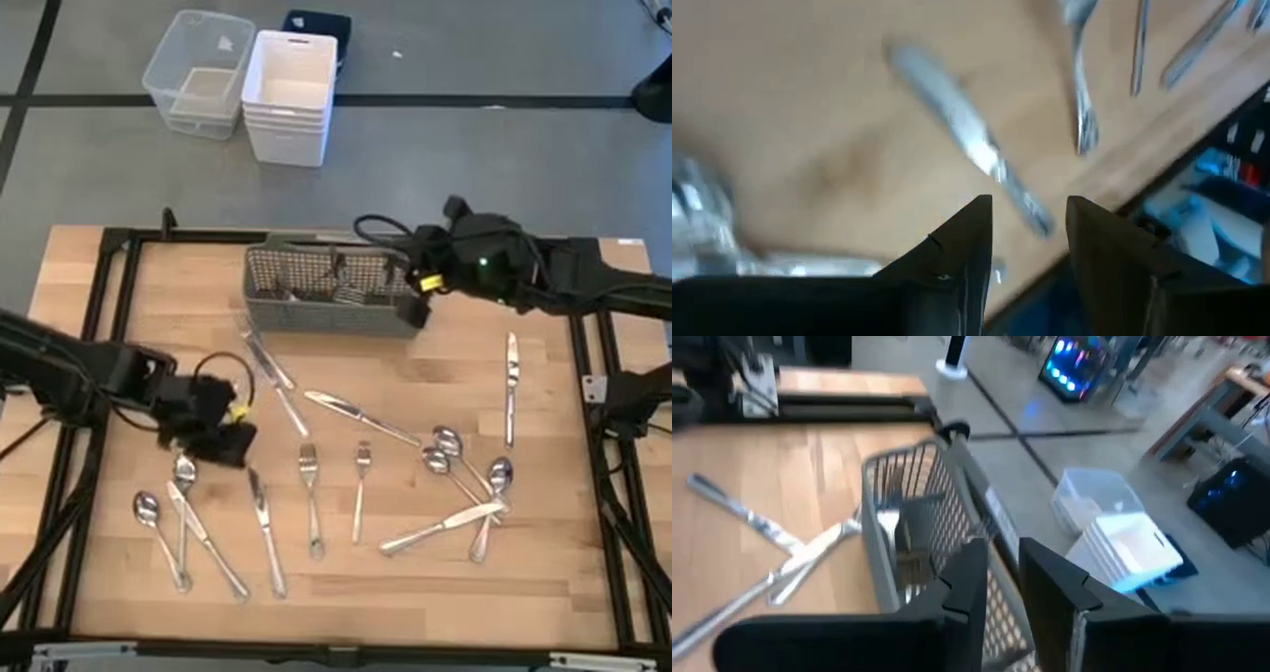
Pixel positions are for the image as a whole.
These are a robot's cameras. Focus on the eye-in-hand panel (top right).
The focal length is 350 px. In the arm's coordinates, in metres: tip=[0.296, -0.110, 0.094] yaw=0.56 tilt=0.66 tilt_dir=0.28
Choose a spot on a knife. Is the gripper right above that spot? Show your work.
Knife: pixel (963, 135)
Where the gripper would land: (891, 110)
Error right in the picture ≈ 0.041 m
Error up in the picture ≈ -0.025 m
Picture right, in the arm's axes = (cos(yaw), sin(yaw)) = (cos(0.56), sin(0.56)) = (0.847, 0.531)
Picture up, in the arm's axes = (-sin(yaw), cos(yaw)) = (-0.531, 0.847)
Move = error right · picture right + error up · picture up = 0.041 · (0.847, 0.531) + (-0.025) · (-0.531, 0.847) = (0.048, 0.001) m
Goal = tip + move = (0.296, -0.110) + (0.048, 0.001) = (0.344, -0.109) m
Distance to move = √(0.048² + 0.001²) = 0.048 m
Lined up (within 0.02 m)? 0.048 ≥ 0.02, so no
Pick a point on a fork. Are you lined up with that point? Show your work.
Fork: pixel (1080, 61)
Where the gripper would land: (891, 110)
Error right in the picture ≈ 0.136 m
Error up in the picture ≈ 0.006 m
Picture right, in the arm's axes = (cos(yaw), sin(yaw)) = (cos(0.56), sin(0.56)) = (0.847, 0.531)
Picture up, in the arm's axes = (-sin(yaw), cos(yaw)) = (-0.531, 0.847)
Move = error right · picture right + error up · picture up = 0.136 · (0.847, 0.531) + 0.006 · (-0.531, 0.847) = (0.112, 0.077) m
Goal = tip + move = (0.296, -0.110) + (0.112, 0.077) = (0.408, -0.033) m
Distance to move = √(0.112² + 0.077²) = 0.136 m
Lined up (within 0.02 m)? 0.136 ≥ 0.02, so no
